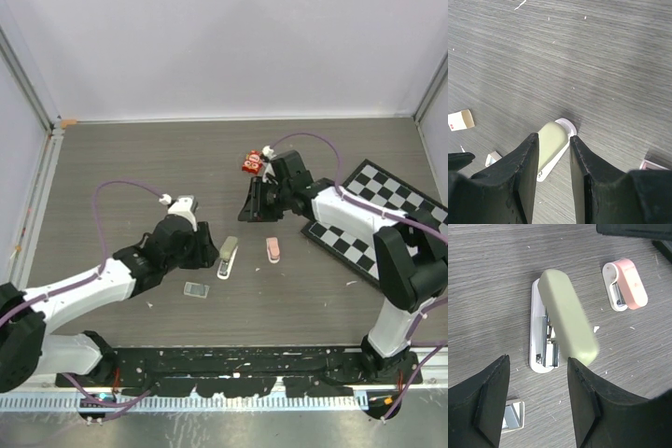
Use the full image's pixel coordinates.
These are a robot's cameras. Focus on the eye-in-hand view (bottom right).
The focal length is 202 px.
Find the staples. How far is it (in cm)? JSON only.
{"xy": [512, 414], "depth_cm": 20.8}
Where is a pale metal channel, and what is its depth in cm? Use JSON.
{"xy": [547, 343], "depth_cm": 22.1}
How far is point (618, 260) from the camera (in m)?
0.25
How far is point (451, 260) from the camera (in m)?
0.19
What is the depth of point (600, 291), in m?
0.27
